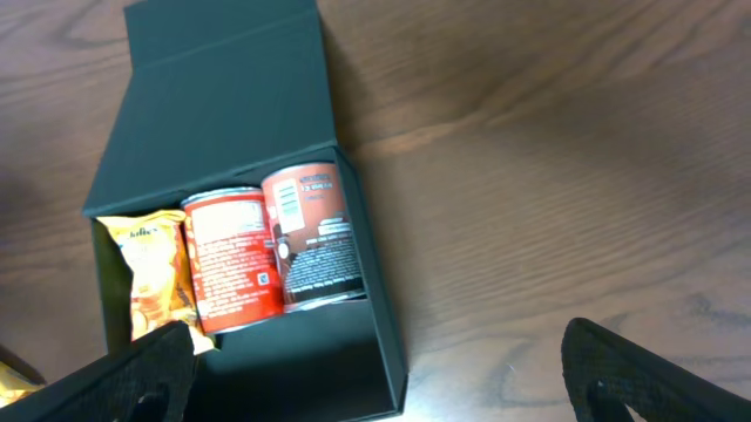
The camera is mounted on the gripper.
> Is the barcode label @ (285, 188) within the 400 mm mark from the gripper's fingertips when measured in a straight line?
yes
> Across the image, toward the packet @ (147, 235), which way does the brown can @ (309, 218) need to go? Left or right?
left
> Horizontal centring check: should the red cylindrical tin can @ (228, 235) move left or right, with the camera held still?
right
